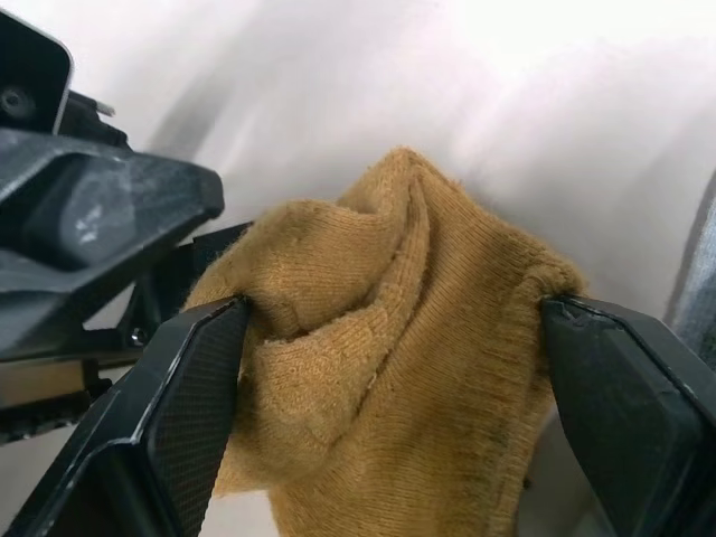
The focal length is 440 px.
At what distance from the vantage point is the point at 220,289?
95 mm

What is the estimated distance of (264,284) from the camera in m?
0.091

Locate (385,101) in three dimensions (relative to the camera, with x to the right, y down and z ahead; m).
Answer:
(0.013, -0.065, 0.172)

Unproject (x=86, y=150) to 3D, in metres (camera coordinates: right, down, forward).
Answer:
(-0.034, -0.015, 0.057)

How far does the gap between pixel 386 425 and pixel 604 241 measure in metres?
0.079

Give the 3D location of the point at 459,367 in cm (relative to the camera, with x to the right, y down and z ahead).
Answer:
(2.3, 2.1, 9.4)

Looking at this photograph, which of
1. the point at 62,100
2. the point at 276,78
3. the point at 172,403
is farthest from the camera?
the point at 276,78

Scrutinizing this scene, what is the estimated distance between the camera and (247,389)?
8.8 centimetres

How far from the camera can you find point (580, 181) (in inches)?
5.07

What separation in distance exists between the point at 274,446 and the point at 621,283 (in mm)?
95

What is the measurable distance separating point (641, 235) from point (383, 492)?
94 mm

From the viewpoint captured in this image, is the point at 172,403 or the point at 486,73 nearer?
the point at 172,403

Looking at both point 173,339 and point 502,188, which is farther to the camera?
point 502,188

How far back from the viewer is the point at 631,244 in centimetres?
11.7

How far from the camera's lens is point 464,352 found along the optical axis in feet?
0.309

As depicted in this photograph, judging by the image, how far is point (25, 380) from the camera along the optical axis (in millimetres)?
97

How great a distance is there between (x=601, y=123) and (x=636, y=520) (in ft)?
0.369

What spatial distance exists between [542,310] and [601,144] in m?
0.071

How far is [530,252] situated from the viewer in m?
0.091

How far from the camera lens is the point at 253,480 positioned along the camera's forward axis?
0.091 m

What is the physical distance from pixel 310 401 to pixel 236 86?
18.2 cm

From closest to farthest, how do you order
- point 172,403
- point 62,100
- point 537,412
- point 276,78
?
point 172,403 → point 537,412 → point 62,100 → point 276,78

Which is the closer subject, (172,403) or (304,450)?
(172,403)
